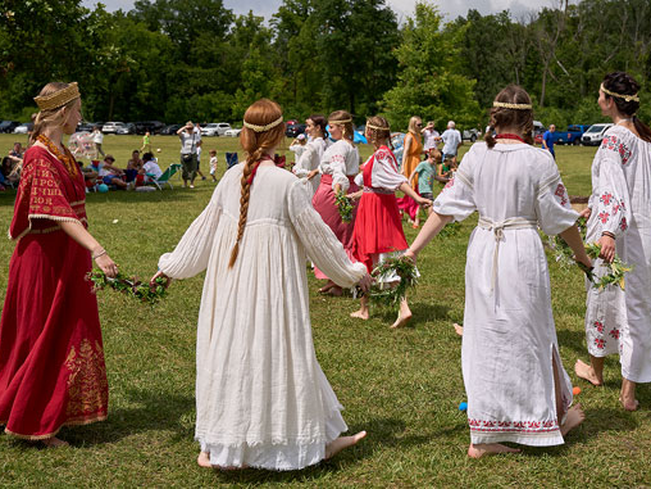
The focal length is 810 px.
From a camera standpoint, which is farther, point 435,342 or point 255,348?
point 435,342

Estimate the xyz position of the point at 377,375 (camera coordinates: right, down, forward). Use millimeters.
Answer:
(403, 1013, 6242)

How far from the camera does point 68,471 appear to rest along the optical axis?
15.0 feet

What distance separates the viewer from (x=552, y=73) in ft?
251

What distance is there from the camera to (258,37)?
8001 centimetres

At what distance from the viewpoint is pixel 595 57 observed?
76.9 meters

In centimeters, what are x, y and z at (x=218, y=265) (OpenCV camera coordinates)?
(-57, 11, 432)

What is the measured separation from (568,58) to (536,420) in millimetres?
77694

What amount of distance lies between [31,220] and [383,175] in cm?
392

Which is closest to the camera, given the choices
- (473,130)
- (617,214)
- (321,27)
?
(617,214)

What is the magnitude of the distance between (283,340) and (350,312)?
4.29m

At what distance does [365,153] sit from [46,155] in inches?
1512

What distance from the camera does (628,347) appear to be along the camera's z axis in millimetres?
5406

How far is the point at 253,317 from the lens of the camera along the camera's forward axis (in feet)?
13.7

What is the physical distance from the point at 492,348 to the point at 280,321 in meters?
1.25

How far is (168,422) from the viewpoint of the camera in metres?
5.32

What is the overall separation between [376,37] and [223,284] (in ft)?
230

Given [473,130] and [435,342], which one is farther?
[473,130]

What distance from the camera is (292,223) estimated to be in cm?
429

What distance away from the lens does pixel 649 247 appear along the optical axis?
17.6ft

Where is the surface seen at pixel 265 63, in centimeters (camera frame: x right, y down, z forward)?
(-541, -1642, 7341)

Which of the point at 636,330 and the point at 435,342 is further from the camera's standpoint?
the point at 435,342

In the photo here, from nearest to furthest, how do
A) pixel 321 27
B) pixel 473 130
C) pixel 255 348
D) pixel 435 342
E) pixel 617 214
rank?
pixel 255 348, pixel 617 214, pixel 435 342, pixel 473 130, pixel 321 27
